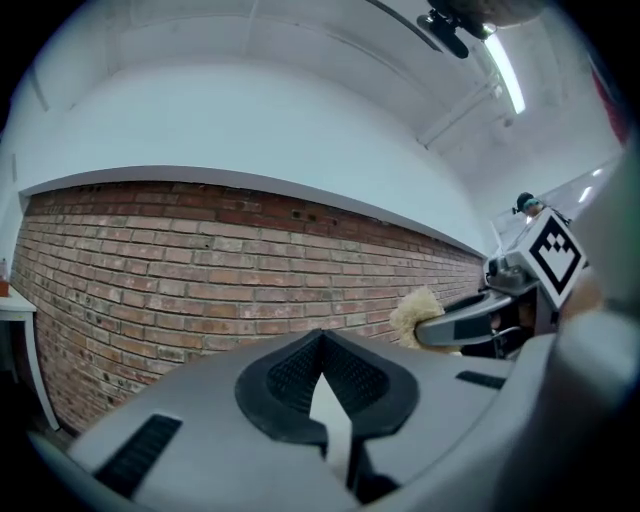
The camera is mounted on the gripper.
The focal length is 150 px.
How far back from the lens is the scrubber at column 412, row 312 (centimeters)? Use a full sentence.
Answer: The depth of the scrubber at column 412, row 312 is 14.2 cm.
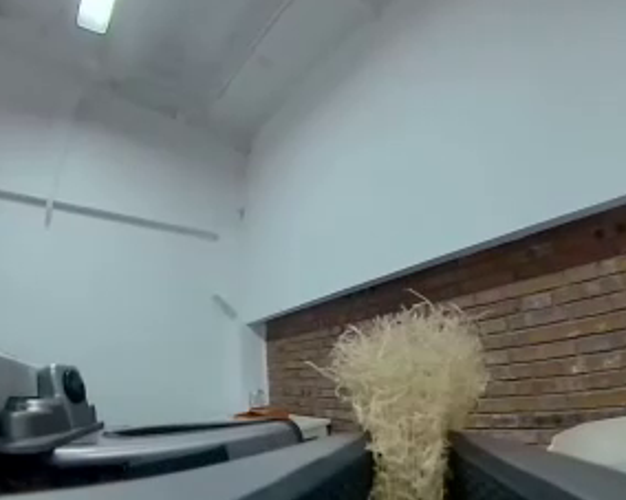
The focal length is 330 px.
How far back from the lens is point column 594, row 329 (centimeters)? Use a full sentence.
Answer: The depth of point column 594, row 329 is 78.9 cm.
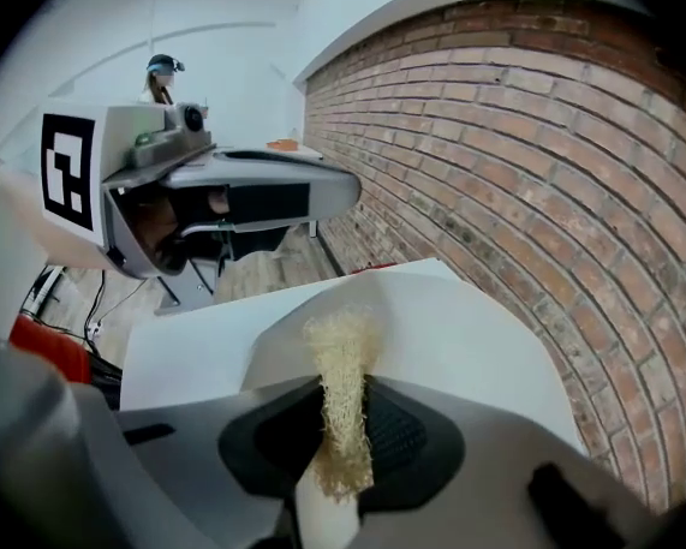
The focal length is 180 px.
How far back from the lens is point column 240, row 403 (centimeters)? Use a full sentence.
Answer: The depth of point column 240, row 403 is 6.0 cm.
